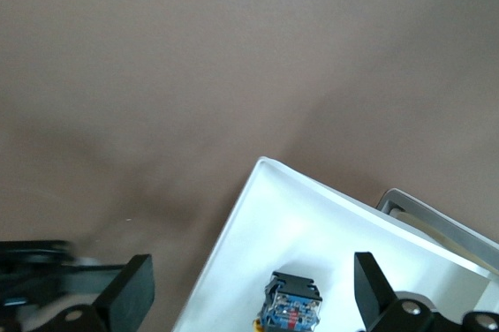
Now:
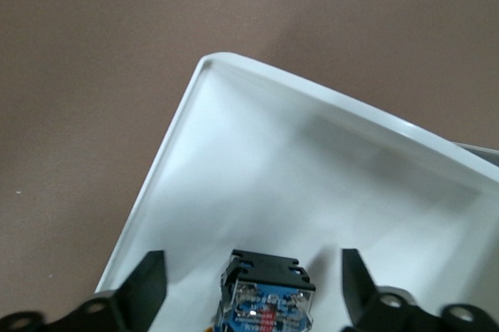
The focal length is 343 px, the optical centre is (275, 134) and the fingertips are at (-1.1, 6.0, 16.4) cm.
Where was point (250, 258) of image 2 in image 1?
[284, 278]
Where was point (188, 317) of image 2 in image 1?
[244, 311]
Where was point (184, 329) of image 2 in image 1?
[242, 318]
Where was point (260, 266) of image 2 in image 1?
[290, 283]
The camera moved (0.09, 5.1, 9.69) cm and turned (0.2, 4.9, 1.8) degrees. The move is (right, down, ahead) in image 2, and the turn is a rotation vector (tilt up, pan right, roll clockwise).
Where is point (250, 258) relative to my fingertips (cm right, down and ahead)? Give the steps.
Same point in image 1: (284, 278)
Lens distortion: small
With the camera's turn undone = (284, 278) rotated by (-0.2, -4.9, -1.8) degrees = (259, 280)
Disparity in y = 280 − 258 = 22 px
Pixels from centre = 280 − 134 = 146 px
Depth = (focal length × move down − pixels from centre × move ahead) ÷ disparity = (343 × 5.1 − 146 × 9.69) ÷ 22 = (1749.3 − 1414.74) ÷ 22 = 334.56 ÷ 22 = 15.2 cm
Right of the camera = (x − centre x) × depth ÷ focal length = (250 − 275) × 15.2 ÷ 343 = -1.1 cm
Down from the camera = (y − centre y) × depth ÷ focal length = (258 − 134) × 15.2 ÷ 343 = 5.5 cm
Offset = (right, down, depth) − fingertips = (-1.1, 5.5, 15.2) − (-1.1, 6.0, 16.4) = (0.0, -0.5, -1.2) cm
Would closing now pinch that exact spot? yes
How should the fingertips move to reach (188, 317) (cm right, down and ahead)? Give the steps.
Same point in image 1: (244, 311)
Lens distortion: small
With the camera's turn undone = (244, 311) rotated by (-0.2, -4.9, -1.8) degrees = (220, 316)
Disparity in x = 220 − 188 = 32 px
Pixels from centre = 220 − 275 = -55 px
Depth = (focal length × move right − pixels from centre × move ahead) ÷ disparity = (343 × 0.09 − (-55) × 9.69) ÷ 32 = (30.87 − (-532.95)) ÷ 32 = 563.82 ÷ 32 = 17.6 cm
Right of the camera = (x − centre x) × depth ÷ focal length = (188 − 275) × 17.6 ÷ 343 = -4.5 cm
Down from the camera = (y − centre y) × depth ÷ focal length = (317 − 134) × 17.6 ÷ 343 = 9.4 cm
Offset = (right, down, depth) − fingertips = (-4.5, 9.4, 17.6) − (-1.1, 6.0, 16.4) = (-3.4, 3.4, 1.2) cm
Would closing now pinch that exact spot? no
